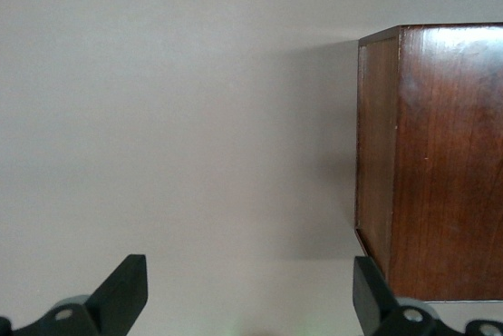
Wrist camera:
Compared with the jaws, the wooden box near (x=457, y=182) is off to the right.
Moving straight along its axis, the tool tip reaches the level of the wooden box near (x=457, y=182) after 25.3 centimetres.
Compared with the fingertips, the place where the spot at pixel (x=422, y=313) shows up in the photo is lower.
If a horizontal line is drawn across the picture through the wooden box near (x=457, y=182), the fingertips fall below it.
